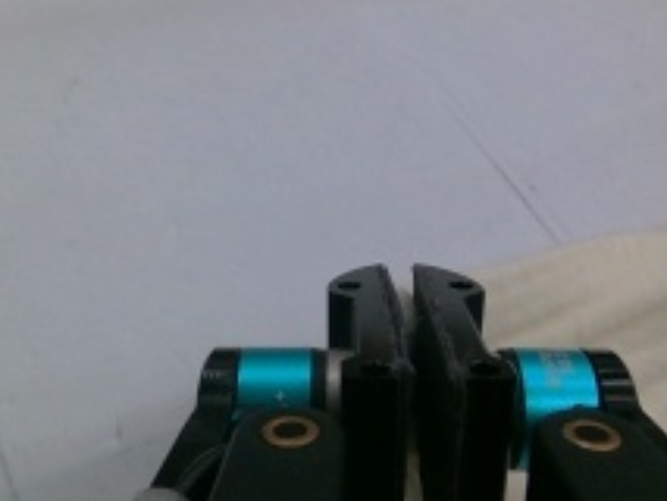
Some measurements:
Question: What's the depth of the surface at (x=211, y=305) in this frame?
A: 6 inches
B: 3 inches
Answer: A

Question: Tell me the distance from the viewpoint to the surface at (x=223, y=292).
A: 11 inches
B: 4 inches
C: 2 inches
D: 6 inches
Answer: D

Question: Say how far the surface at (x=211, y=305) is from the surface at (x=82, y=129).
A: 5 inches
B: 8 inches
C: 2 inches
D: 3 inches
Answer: D

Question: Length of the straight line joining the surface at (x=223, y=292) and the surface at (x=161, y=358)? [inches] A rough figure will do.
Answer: 1 inch

